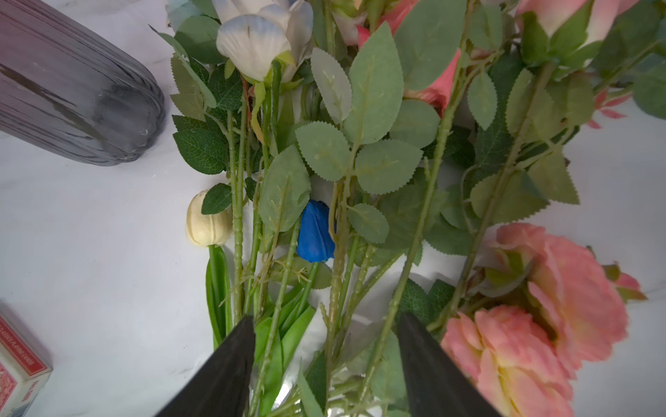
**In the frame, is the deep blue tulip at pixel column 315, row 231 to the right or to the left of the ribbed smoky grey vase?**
right

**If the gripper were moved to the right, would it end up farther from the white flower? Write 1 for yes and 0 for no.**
1

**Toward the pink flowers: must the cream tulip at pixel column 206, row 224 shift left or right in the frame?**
right

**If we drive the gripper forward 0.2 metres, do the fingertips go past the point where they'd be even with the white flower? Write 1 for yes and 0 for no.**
1

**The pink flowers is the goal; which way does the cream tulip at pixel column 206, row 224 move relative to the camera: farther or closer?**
closer

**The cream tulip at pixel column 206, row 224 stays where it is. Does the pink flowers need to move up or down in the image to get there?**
up

